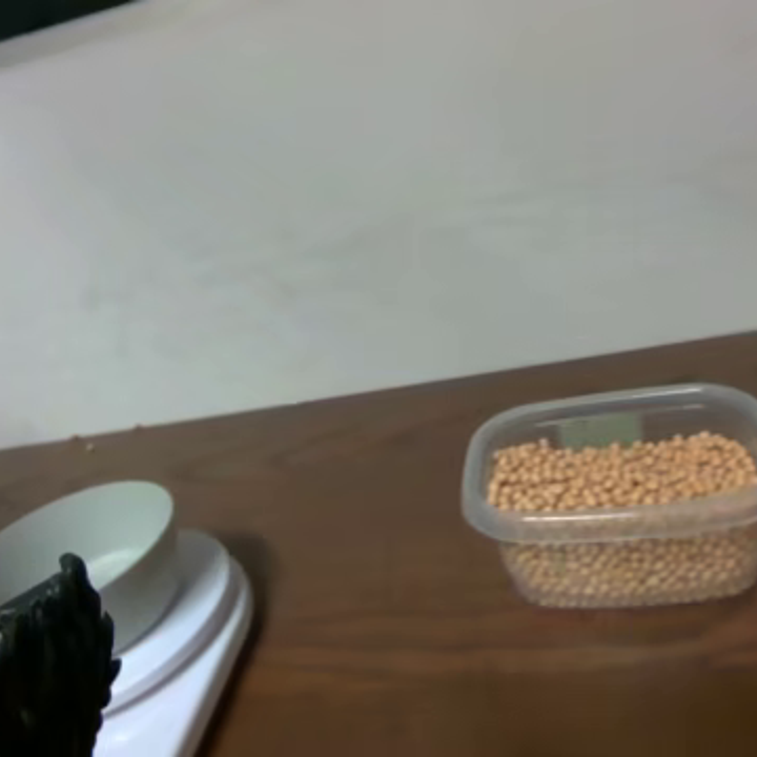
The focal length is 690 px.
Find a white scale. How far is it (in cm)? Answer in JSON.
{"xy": [181, 659], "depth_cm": 34.1}
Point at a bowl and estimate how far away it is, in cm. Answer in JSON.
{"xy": [106, 524], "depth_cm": 41.2}
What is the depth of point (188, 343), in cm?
66.3
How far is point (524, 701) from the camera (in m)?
0.31
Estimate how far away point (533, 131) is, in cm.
55.0
